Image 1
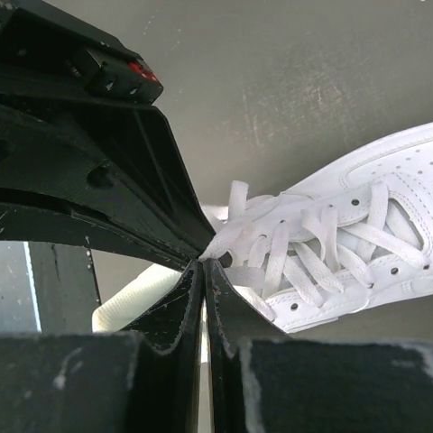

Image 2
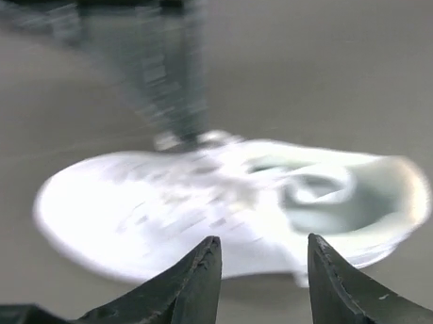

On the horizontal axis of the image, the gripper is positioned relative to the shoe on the right.
